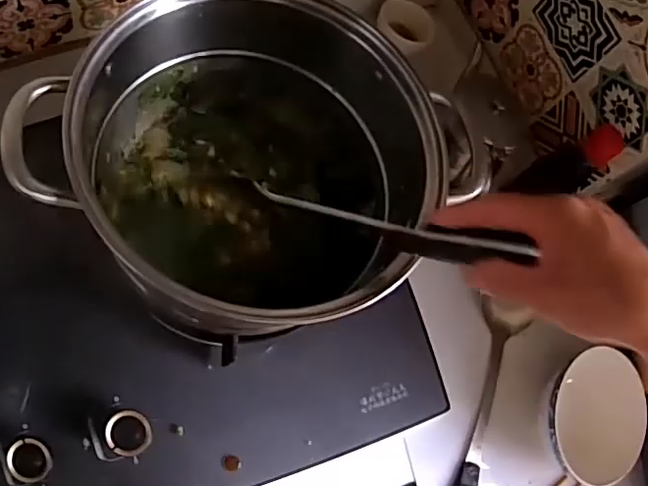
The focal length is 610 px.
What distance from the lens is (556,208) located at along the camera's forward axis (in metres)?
0.287

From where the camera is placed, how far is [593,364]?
0.634 meters

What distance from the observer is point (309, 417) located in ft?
1.904

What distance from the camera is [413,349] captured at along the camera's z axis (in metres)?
0.630

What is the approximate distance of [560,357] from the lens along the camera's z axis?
2.260 ft

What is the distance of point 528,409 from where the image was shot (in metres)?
0.654
